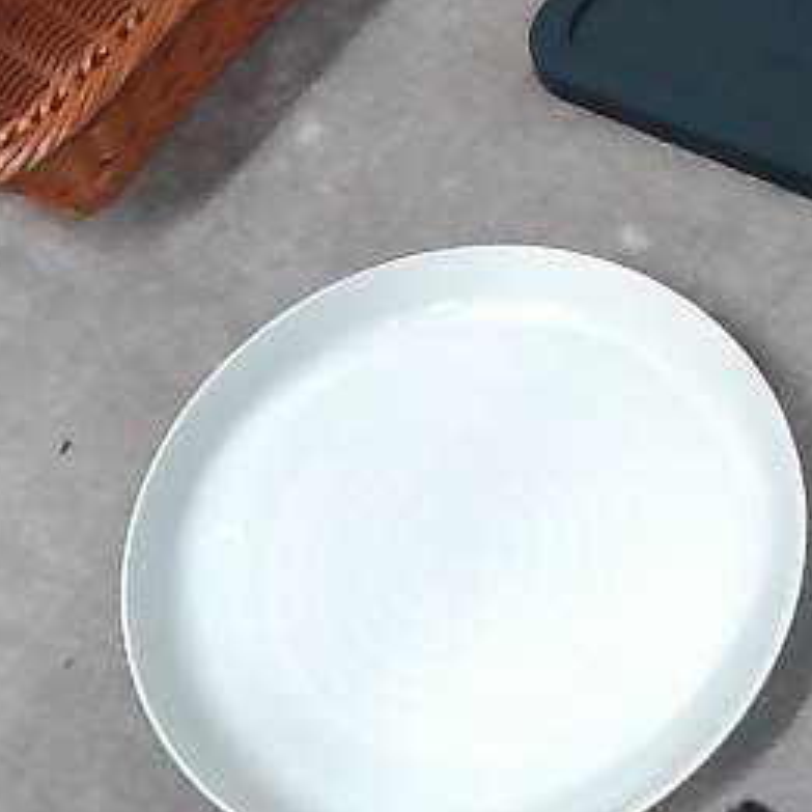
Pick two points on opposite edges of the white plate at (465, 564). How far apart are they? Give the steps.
Actual span ≈ 18.3 cm
Edge pixels: (126, 561), (801, 561)
Apparent span = 801 − 126 = 675 px
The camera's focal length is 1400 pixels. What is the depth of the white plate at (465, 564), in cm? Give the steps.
Depth = focal length × actual span ÷ apparent span = 1400 × 18.3 ÷ 675 = 38.0 cm
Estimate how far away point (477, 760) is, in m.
0.355
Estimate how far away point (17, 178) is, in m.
0.465
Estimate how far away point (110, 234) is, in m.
0.487
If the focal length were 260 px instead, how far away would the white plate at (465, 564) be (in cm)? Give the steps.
Depth = focal length × actual span ÷ apparent span = 260 × 18.3 ÷ 675 = 7.0 cm
